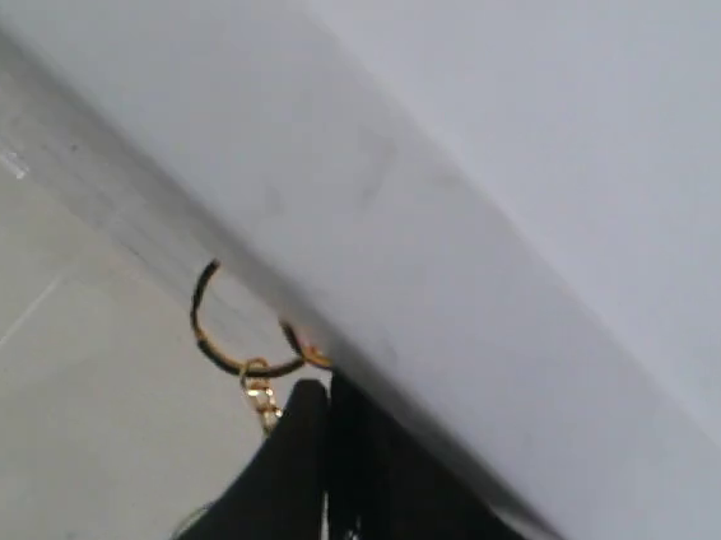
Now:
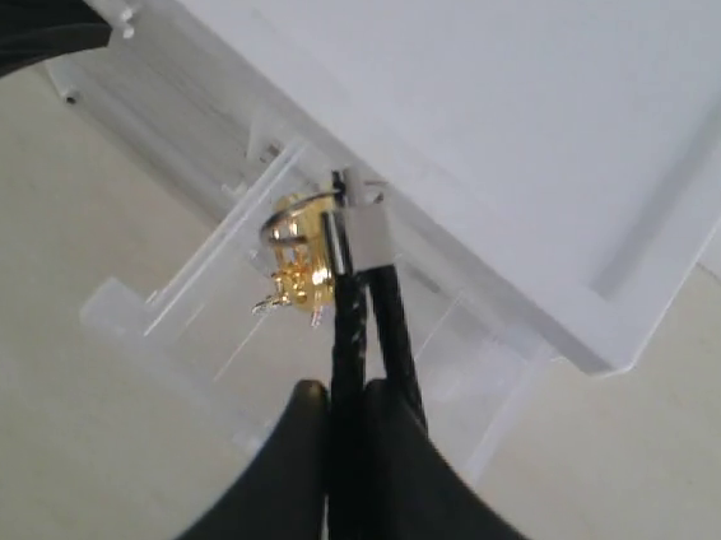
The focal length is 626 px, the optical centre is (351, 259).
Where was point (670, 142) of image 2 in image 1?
out of view
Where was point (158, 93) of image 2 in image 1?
out of view
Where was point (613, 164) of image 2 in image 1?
out of view
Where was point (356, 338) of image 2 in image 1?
moved
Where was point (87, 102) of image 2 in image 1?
out of view
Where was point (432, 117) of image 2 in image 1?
out of view
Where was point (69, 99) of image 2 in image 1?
out of view
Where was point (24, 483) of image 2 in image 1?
out of view
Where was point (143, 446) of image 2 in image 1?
out of view
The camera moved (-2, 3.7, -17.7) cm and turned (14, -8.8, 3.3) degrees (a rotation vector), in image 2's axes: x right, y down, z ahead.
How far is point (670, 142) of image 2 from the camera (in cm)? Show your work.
Same point in image 1: out of view, so can't triangulate
Depth ≈ 25.4 cm
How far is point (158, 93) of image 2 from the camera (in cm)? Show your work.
Same point in image 1: out of view, so can't triangulate
Depth ≈ 35.2 cm
